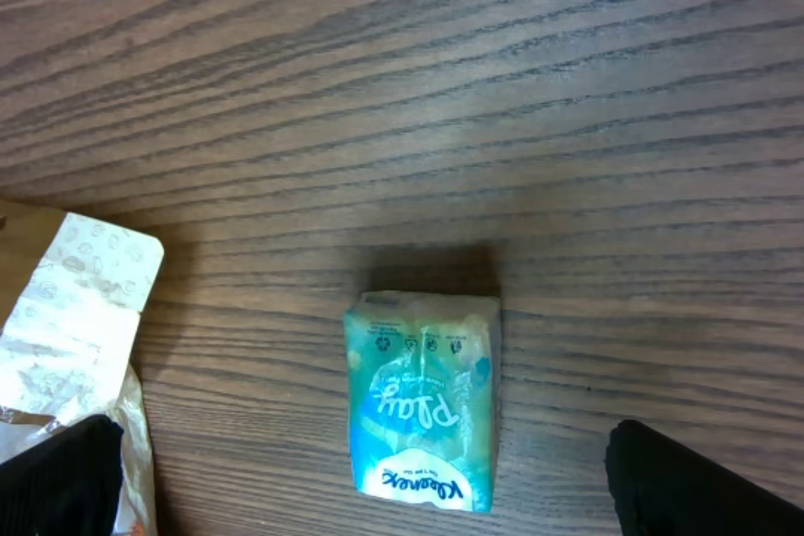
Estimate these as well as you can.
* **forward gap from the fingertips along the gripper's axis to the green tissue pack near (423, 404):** 3.9 cm
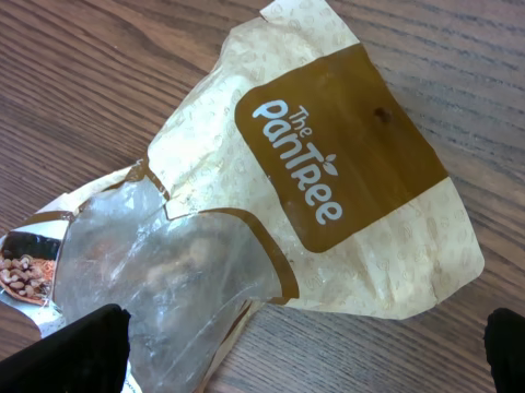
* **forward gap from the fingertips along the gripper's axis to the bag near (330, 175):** 4.9 cm
